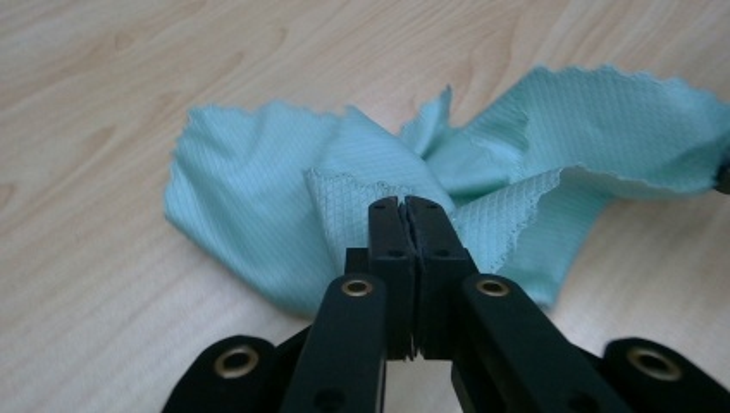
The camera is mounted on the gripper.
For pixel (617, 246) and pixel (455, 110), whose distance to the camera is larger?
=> Pixel (455, 110).
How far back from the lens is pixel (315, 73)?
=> Approximately 22.1 cm.
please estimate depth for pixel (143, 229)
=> Approximately 17.1 cm.
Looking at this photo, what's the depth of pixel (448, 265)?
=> Approximately 7.9 cm.
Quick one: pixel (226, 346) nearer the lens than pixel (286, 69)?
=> Yep.
